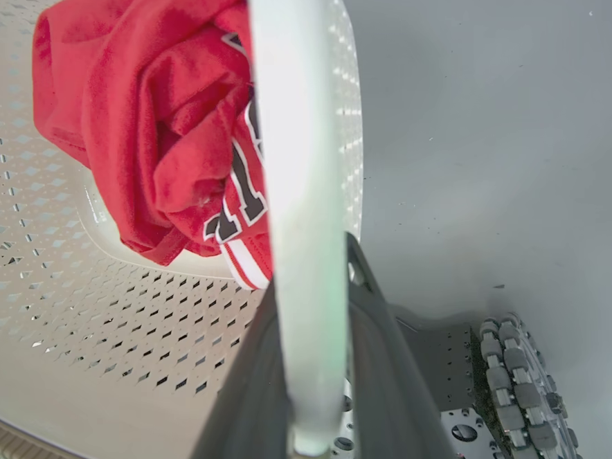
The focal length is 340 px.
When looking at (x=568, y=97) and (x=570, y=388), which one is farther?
(x=570, y=388)

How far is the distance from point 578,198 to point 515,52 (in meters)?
0.173

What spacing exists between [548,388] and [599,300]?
122 mm

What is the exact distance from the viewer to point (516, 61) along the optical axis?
1.116 feet

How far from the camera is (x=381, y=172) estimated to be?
16.91 inches

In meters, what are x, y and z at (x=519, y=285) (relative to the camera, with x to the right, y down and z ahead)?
(0.266, 0.070, 0.416)

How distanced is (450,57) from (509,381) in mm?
331

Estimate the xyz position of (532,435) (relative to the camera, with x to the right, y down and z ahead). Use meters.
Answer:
(0.181, 0.166, 0.264)

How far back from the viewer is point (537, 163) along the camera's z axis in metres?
0.365

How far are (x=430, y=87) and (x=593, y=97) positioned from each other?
0.163 m

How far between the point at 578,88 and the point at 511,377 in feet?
0.963

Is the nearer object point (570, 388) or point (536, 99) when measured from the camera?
point (536, 99)

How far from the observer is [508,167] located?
1.238 ft

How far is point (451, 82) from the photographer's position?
36.9cm

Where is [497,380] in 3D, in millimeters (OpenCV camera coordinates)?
(169, 134, 296)

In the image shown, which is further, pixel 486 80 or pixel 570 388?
pixel 570 388

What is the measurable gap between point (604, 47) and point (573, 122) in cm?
7.4

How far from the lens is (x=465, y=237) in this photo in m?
0.419

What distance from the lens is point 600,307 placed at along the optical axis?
1.288 feet

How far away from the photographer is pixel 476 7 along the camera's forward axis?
1.106 ft

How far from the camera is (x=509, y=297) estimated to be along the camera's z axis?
1.391ft
